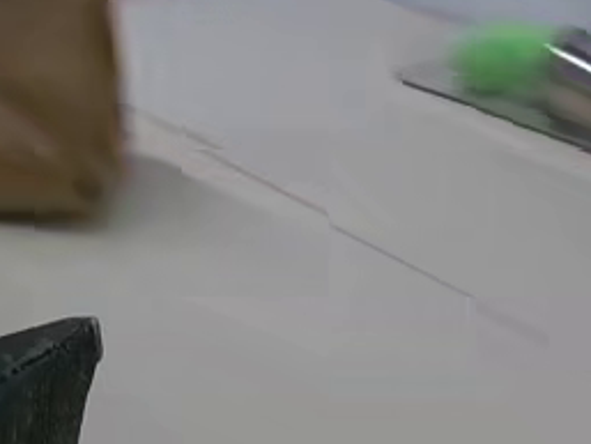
Input: Say the depth of the spot at (375, 208). In cm, please. Reply in plain English.
Output: In this image, the depth of the spot at (375, 208) is roughly 43.2 centimeters.
Input: Depth of the spot at (566, 74) from the viewer in cm? Reply in plain English.
Output: The distance from the camera to the spot at (566, 74) is 55.2 centimeters.
Input: Note to self: check how much farther the spot at (17, 70) is from the camera than the spot at (484, 346). In cm, please. Reply in plain English.
Output: The depth of the spot at (17, 70) exceeds that of the spot at (484, 346) by 6.7 centimeters.
Input: Would the spot at (249, 152) be farther from the viewpoint than the spot at (557, 51)?
Output: no
Input: How far is the spot at (72, 187) from where the picture was taken in cm? Reply in plain English.
Output: The distance from the camera to the spot at (72, 187) comes out to 39.2 centimeters.
